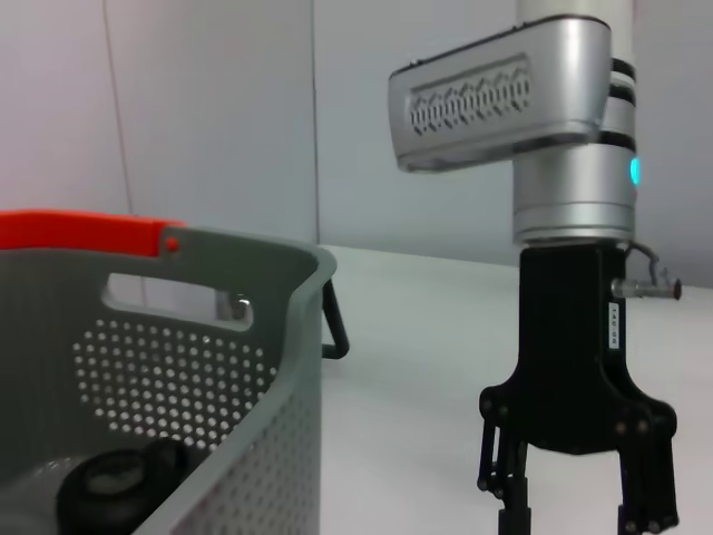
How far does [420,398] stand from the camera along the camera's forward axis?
1.951 ft

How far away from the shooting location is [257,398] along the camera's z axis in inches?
17.08

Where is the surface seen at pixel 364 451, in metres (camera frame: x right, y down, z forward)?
(0.012, 0.138, 0.524)

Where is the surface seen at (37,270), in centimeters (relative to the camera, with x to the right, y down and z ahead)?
(-20.7, -0.1, 45.5)

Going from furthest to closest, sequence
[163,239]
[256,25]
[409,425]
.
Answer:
[256,25]
[409,425]
[163,239]

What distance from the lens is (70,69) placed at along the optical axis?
0.528 m

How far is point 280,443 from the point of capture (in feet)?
1.059

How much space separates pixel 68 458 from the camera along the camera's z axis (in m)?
0.498

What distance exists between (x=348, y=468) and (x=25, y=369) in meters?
0.237

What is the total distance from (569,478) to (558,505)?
3.3 centimetres

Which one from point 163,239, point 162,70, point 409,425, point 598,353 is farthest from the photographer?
point 162,70

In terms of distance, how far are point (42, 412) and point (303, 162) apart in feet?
1.824

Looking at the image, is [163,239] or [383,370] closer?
[163,239]

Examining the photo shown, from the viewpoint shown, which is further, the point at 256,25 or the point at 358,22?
the point at 358,22

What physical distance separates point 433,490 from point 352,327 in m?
0.274

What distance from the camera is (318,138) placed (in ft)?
3.174

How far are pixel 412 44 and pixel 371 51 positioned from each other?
0.056 m

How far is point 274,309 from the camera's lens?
16.15 inches

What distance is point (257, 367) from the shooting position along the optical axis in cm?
42.9

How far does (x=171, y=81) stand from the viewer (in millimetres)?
647

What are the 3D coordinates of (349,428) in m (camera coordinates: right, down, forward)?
(0.000, 0.127, 0.553)

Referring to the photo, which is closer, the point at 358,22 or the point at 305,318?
the point at 305,318
